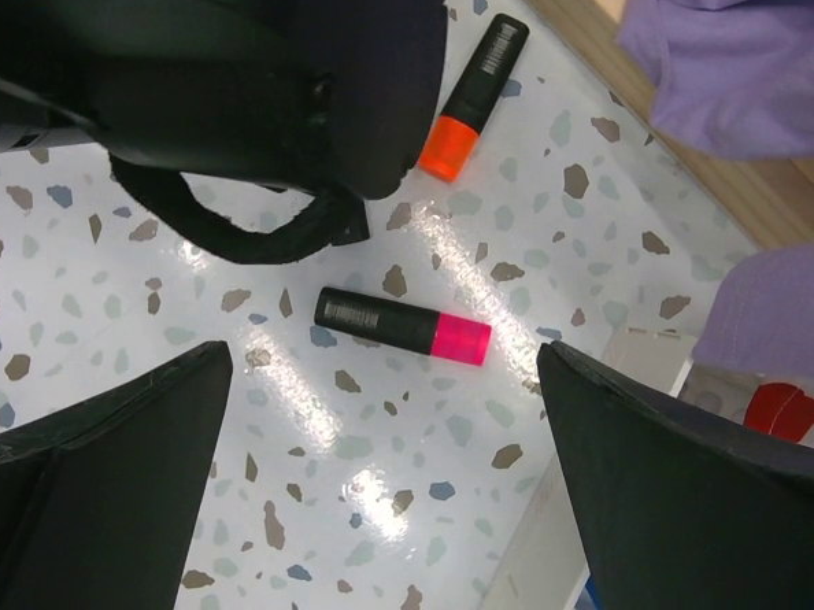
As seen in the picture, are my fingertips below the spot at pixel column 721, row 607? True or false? false
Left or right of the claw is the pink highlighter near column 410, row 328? right
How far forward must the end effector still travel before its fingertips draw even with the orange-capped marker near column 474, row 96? 21.0 centimetres
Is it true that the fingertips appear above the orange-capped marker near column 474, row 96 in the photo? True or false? false
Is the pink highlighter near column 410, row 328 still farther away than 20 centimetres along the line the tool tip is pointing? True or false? false
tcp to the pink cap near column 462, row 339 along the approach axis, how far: 10.0 centimetres
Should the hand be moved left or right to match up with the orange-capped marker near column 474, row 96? right
